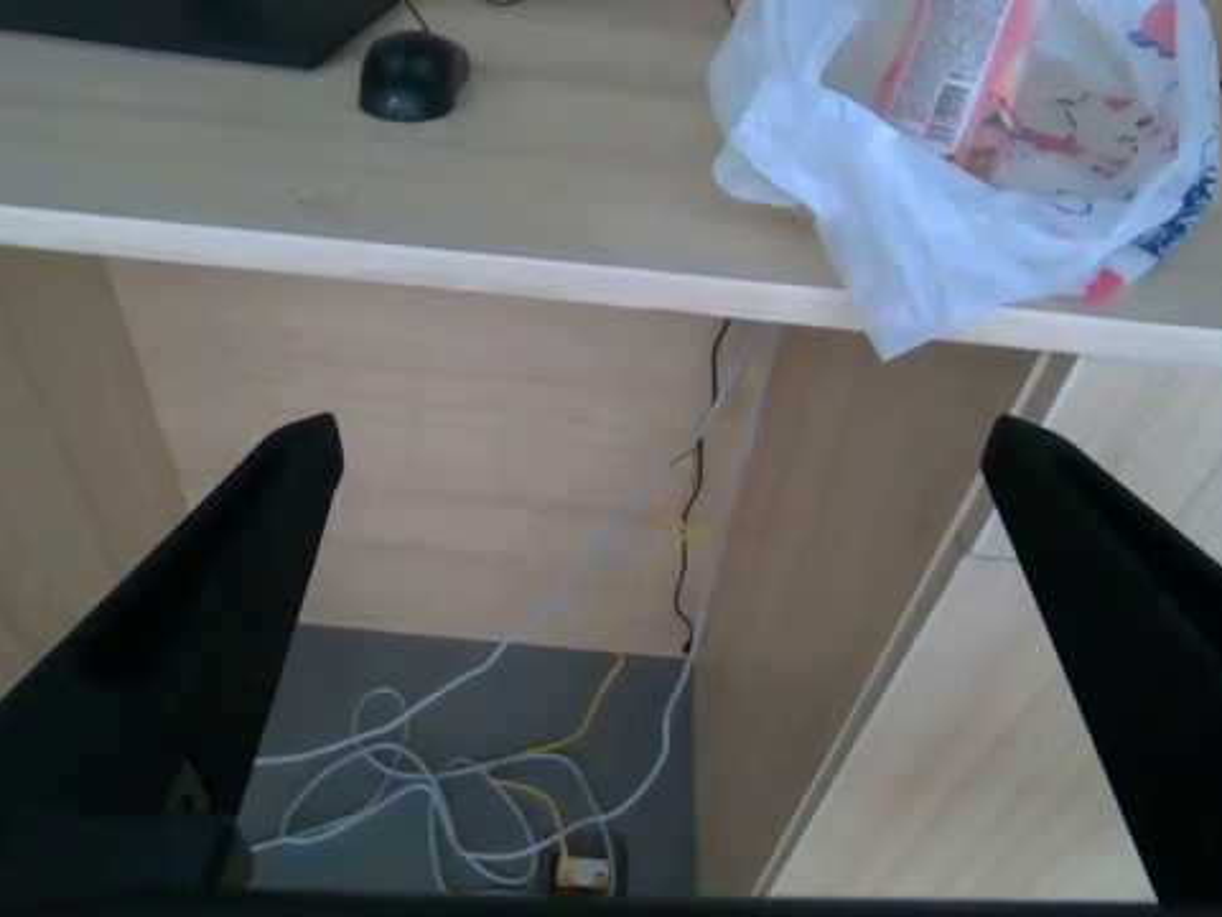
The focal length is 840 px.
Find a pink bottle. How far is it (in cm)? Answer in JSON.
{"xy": [950, 87], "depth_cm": 35.7}
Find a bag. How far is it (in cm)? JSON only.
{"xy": [950, 245], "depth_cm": 28.9}
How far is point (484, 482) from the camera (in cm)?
105.1
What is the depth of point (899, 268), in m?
0.29
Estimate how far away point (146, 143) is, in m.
0.39
